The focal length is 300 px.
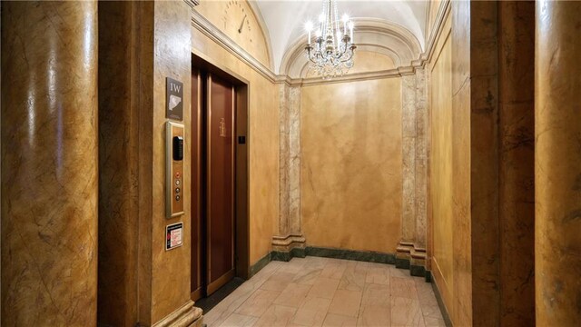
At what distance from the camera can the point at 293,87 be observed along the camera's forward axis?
4895 mm

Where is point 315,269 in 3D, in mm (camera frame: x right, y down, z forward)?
(347, 1470, 4207)

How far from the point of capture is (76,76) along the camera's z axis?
1.69 metres

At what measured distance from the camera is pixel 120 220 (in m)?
2.04

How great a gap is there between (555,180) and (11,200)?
2592 mm

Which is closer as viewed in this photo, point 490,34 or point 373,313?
point 490,34

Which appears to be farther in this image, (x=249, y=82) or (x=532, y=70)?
(x=249, y=82)

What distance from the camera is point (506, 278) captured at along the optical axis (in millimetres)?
1524

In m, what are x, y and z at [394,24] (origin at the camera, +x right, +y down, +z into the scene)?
(1.43, -1.92, 4.16)

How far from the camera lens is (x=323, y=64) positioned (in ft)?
11.3

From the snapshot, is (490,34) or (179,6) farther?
(179,6)

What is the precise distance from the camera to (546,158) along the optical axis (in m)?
1.25

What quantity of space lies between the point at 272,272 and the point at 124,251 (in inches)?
95.1

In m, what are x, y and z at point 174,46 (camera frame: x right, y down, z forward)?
(-0.85, -0.85, 2.21)

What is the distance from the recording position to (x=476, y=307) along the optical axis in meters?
1.57

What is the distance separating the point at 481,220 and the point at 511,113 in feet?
1.84

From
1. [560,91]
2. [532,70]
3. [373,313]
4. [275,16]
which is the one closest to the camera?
[560,91]

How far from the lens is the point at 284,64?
15.2ft

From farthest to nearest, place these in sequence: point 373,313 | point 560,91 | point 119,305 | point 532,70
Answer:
point 373,313 → point 119,305 → point 532,70 → point 560,91

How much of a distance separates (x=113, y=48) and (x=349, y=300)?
10.3 feet

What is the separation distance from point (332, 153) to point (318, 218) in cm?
106

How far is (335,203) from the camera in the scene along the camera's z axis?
185 inches

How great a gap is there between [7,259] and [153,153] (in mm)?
926
